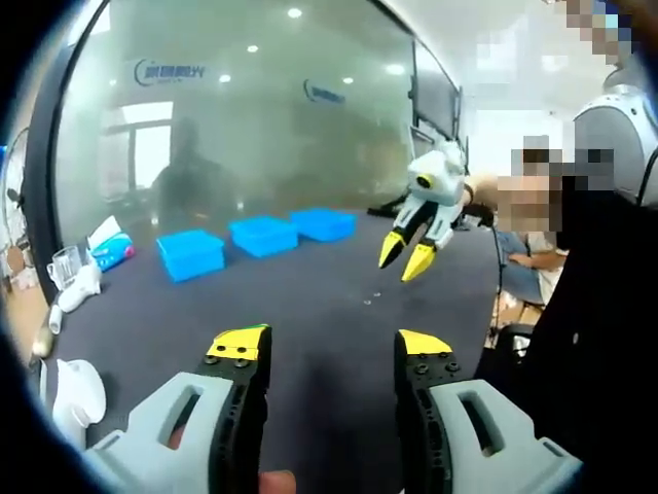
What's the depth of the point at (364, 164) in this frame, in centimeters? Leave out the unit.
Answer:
105.5
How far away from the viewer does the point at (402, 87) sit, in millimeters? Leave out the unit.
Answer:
1144
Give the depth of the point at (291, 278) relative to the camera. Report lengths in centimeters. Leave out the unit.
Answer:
35.6
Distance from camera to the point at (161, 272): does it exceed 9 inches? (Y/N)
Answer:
Y
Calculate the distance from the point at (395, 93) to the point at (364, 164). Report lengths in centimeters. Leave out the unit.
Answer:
58.2
